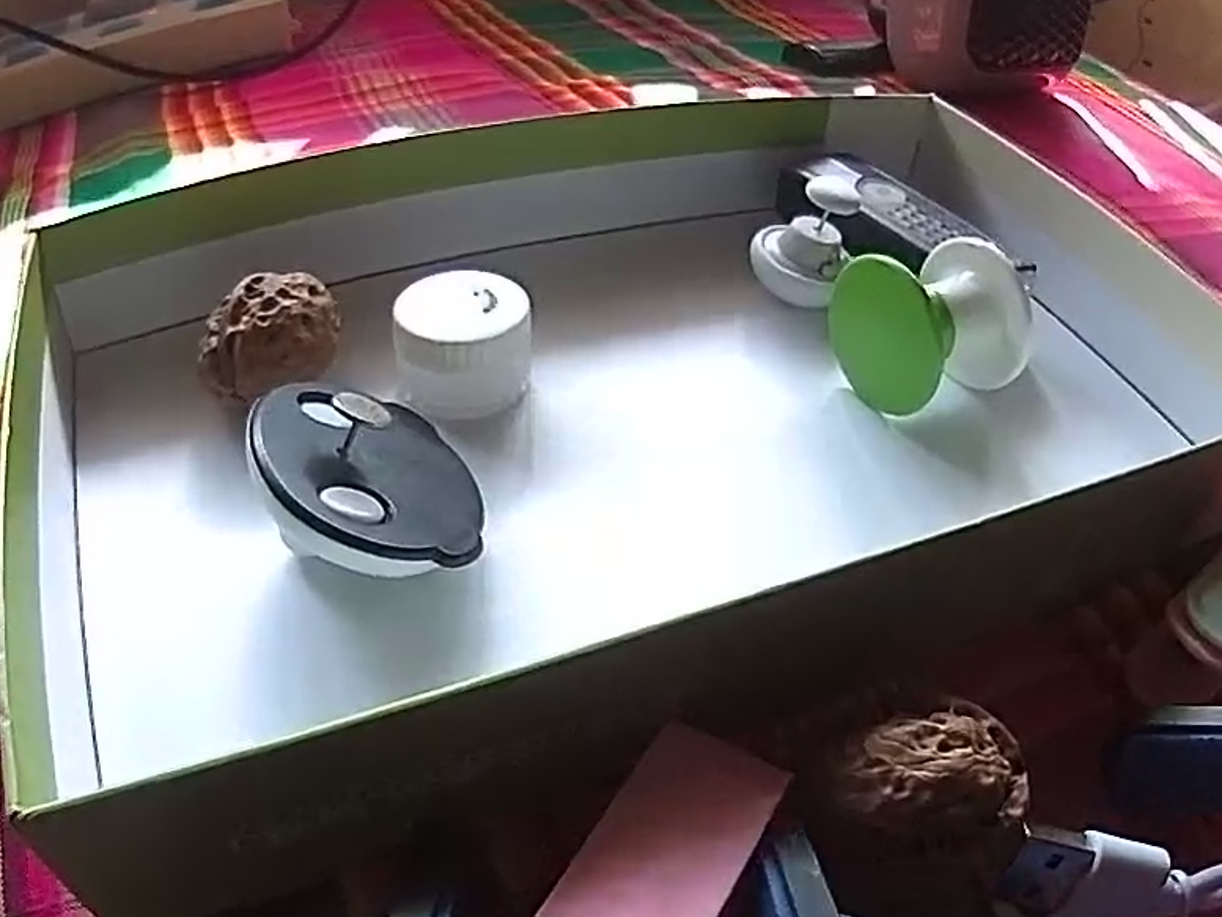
Query: Which way in the image would the white cap at (464, 321) need to slide to cover the walnut at (272, 335), left or right?
Result: Left
Query: If the robot clears objects from left to right in the image, which does it pick first, the walnut at (272, 335) or the white cap at (464, 321)?
Result: The walnut
